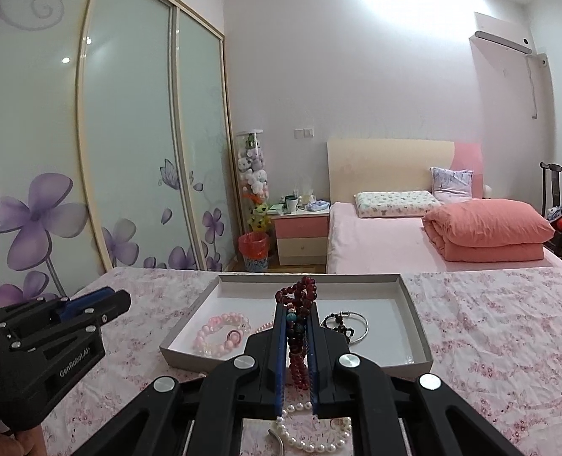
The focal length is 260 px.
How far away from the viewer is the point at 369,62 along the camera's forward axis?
1.91 m

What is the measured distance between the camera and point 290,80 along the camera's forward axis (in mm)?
2104

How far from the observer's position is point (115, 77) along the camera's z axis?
3.135 feet

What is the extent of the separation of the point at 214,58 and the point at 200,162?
41.64 inches

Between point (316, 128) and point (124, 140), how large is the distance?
1.61 m

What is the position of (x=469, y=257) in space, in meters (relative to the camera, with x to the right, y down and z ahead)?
(0.901, 0.127, 1.010)

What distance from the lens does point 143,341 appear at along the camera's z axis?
338mm

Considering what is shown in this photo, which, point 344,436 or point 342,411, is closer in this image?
point 342,411

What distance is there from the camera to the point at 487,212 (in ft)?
3.29

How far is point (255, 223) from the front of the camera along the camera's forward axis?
2305 mm

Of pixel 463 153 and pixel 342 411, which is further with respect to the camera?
pixel 463 153

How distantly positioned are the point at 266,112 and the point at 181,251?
1448 millimetres

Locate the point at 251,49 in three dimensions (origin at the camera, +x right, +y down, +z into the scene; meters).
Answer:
(-0.305, -1.721, 2.072)

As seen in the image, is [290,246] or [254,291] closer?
[254,291]

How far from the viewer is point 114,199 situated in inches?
41.64

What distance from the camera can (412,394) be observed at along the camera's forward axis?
2.22 inches

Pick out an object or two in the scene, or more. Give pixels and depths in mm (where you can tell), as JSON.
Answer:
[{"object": "white pearl bracelet", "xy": [314, 434]}, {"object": "flowered table", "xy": [508, 351], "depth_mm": 211}, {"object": "grey tray", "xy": [417, 330], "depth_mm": 276}, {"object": "dark red bead strand", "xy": [299, 305]}, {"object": "pale pink chunky bracelet", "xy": [223, 337]}]

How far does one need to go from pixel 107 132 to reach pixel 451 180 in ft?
8.00
